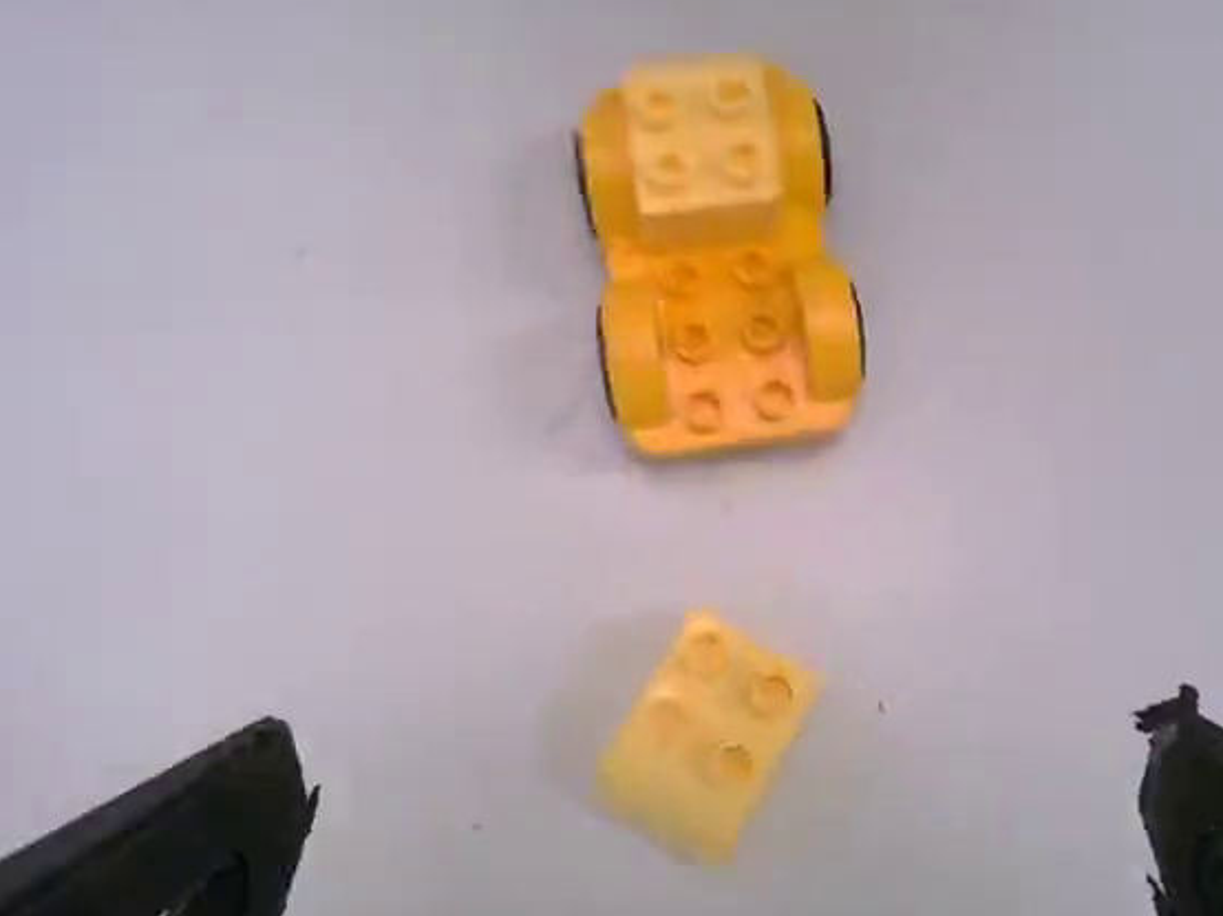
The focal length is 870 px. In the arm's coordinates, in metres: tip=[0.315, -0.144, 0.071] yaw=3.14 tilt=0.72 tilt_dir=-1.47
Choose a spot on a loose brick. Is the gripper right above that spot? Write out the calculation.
Loose brick: at (707, 738)
Spot straight below the gripper: (765, 723)
Offset right in the picture ≈ -0.012 m
Offset up in the picture ≈ -0.003 m
Picture right, in the arm's axes = (cos(yaw), sin(yaw)) = (cos(3.14), sin(3.14)) = (-1.000, 0.002)
Picture up, in the arm's axes = (-sin(yaw), cos(yaw)) = (-0.002, -1.000)
Move = offset right × picture right + offset up × picture up = -0.012 × (-1.000, 0.002) + (-0.003) × (-0.002, -1.000) = (0.012, 0.003) m
Goal = tip + move = (0.315, -0.144) + (0.012, 0.003) = (0.327, -0.141) m
Length of the move = √(0.012² + 0.003²) = 0.012 m
Lined up (within 0.02 m)? 0.012 < 0.02, so yes
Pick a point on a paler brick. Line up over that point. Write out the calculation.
Paler brick: at (703, 144)
Spot straight below the gripper: (765, 723)
Offset right in the picture ≈ -0.010 m
Offset up in the picture ≈ 0.124 m
Picture right, in the arm's axes = (cos(yaw), sin(yaw)) = (cos(3.14), sin(3.14)) = (-1.000, 0.002)
Picture up, in the arm's axes = (-sin(yaw), cos(yaw)) = (-0.002, -1.000)
Move = offset right × picture right + offset up × picture up = -0.010 × (-1.000, 0.002) + 0.124 × (-0.002, -1.000) = (0.010, -0.124) m
Goal = tip + move = (0.315, -0.144) + (0.010, -0.124) = (0.325, -0.268) m
Length of the move = √(0.010² + (-0.124)²) = 0.124 m
Lined up before moving (within 0.02 m)? 0.124 ≥ 0.02, so no
